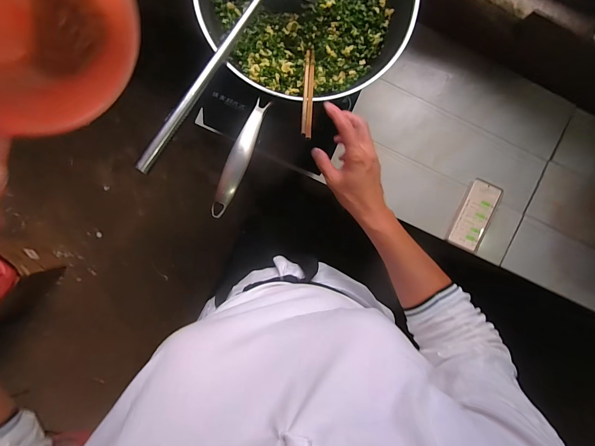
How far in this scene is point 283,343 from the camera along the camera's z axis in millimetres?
282

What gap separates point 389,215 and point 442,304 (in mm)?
136

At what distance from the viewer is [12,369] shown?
1.286 metres

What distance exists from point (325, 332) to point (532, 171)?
0.749m

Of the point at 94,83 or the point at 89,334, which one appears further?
the point at 89,334

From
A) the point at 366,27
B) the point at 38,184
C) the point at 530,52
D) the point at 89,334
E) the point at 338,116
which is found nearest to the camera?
the point at 338,116

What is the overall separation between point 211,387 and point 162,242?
1.359 meters

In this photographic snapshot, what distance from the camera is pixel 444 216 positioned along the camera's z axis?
29.10 inches

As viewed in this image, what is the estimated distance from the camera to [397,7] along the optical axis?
0.523 metres

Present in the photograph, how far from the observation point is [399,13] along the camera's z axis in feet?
1.678

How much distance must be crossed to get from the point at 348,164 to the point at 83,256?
1.368m

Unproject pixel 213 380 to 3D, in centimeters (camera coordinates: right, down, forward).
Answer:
(-6.7, 12.7, 25.0)

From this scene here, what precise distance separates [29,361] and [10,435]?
1.352 meters

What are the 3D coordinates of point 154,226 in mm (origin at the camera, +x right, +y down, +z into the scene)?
(-667, 16, 1447)

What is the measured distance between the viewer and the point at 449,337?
1.247ft

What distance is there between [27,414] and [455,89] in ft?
3.091

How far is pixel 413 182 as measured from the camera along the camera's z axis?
2.436 feet

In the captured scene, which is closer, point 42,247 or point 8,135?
point 8,135

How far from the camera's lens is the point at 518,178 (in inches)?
29.71

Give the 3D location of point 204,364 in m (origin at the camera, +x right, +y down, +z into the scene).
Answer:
(-0.078, 0.119, 0.261)

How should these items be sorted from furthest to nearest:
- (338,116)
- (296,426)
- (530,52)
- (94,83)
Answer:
(530,52) → (338,116) → (94,83) → (296,426)

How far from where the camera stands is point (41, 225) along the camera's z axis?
128.1 cm

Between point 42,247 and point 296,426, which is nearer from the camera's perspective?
point 296,426
